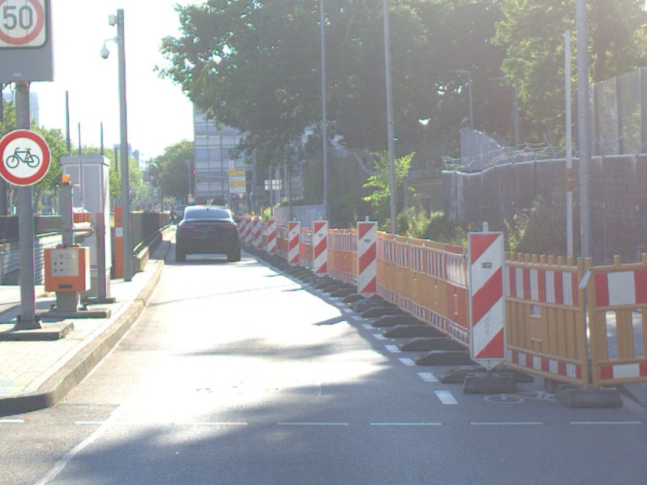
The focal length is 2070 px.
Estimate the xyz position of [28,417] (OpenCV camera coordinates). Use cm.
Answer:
(-214, 126, 1501)

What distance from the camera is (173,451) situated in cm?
1329

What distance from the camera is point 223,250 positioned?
63497 mm

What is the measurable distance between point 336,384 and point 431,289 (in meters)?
8.15

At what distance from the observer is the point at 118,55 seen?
4024 centimetres

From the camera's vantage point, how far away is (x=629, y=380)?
1570 cm

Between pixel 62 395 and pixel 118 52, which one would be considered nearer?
pixel 62 395

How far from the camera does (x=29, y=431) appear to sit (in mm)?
14184

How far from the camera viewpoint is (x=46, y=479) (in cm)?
1170

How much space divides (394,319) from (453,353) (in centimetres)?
642

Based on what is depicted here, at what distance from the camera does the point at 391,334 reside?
24845 millimetres

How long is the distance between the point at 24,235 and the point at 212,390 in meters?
58.9

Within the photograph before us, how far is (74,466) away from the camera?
40.4 ft

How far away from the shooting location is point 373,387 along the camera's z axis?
695 inches

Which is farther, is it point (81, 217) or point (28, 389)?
point (81, 217)

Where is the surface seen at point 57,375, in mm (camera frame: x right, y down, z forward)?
(-2214, 1106, 17234)

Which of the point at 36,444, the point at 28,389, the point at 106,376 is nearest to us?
the point at 36,444

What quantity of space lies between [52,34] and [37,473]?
10525 millimetres

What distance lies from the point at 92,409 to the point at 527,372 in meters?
3.90

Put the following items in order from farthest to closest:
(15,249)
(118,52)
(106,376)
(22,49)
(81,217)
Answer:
(15,249), (118,52), (81,217), (22,49), (106,376)

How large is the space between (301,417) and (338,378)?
11.3ft

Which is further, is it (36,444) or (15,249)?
(15,249)

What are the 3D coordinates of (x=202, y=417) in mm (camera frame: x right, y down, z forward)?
(-886, 1271, 15166)
